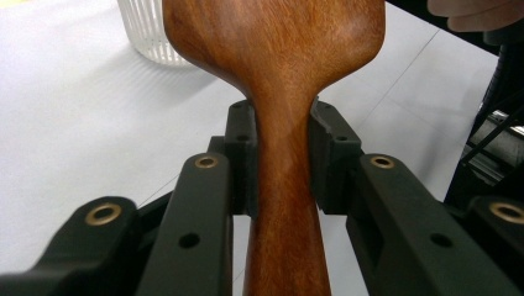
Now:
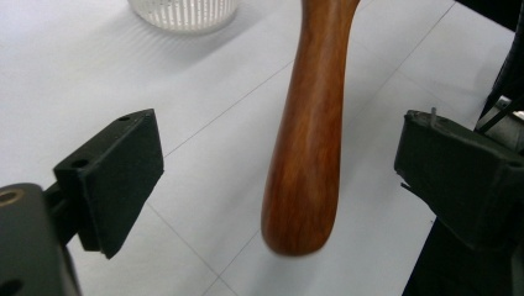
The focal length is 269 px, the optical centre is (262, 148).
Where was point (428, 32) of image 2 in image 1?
[414, 58]
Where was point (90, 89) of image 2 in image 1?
[92, 123]
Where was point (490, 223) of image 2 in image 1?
on the gripper
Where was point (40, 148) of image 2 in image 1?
[42, 182]
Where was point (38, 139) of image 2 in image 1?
[42, 174]
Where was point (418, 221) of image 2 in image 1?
hidden
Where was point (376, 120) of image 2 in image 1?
[366, 145]
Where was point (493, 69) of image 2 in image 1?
[479, 92]
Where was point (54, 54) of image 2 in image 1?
[59, 92]
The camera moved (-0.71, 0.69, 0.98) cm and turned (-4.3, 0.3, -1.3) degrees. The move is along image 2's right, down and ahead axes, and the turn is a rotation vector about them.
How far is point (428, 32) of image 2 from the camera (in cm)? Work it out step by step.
In image 1: (414, 58)
Lens distortion: small
Without the rotation = (414, 58) rotated by (4.3, -0.3, 1.3) degrees = (419, 39)
Parallax in x = 419 − 428 = -9 px, too small to triangulate
Depth ≈ 38.6 cm
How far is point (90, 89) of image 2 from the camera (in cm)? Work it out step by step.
In image 1: (92, 123)
Lens distortion: small
Without the rotation = (92, 123) rotated by (4.3, -0.3, 1.3) degrees = (89, 98)
Parallax in y = 98 − 89 = 9 px, too small to triangulate
Depth ≈ 22.8 cm
